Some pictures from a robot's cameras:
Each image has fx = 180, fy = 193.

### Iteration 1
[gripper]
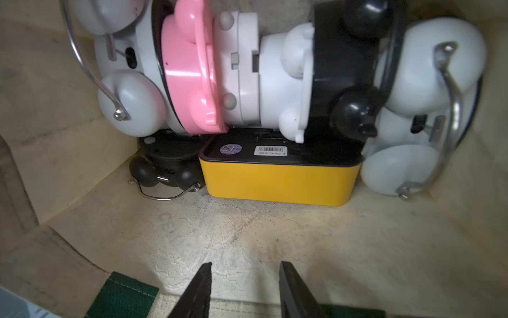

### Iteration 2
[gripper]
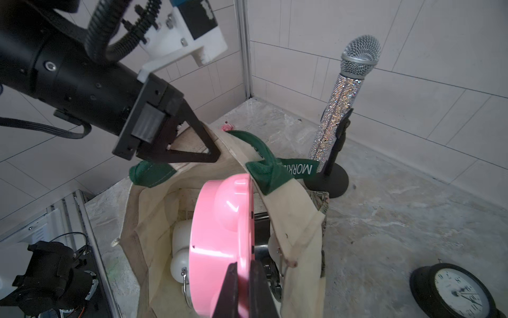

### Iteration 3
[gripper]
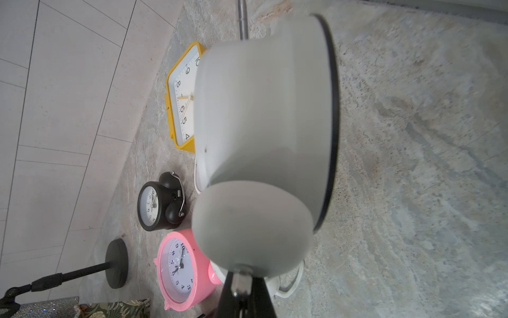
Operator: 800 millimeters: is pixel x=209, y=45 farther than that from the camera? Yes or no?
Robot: No
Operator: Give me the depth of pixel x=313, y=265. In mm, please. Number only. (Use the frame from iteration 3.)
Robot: 191
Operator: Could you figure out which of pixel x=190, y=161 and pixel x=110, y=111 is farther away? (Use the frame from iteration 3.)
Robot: pixel x=110, y=111
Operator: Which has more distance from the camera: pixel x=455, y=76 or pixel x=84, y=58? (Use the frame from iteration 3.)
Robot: pixel x=84, y=58
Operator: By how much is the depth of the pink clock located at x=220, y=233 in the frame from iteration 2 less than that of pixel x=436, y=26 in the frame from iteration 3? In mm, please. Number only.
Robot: 50
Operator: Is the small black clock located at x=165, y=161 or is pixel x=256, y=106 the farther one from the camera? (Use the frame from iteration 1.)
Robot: small black clock located at x=165, y=161
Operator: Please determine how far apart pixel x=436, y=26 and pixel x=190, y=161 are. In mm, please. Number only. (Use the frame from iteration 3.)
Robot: 345
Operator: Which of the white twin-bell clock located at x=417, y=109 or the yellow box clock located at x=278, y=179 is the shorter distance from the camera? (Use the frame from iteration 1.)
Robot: white twin-bell clock
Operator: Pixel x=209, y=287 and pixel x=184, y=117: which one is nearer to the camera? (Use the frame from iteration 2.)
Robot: pixel x=209, y=287
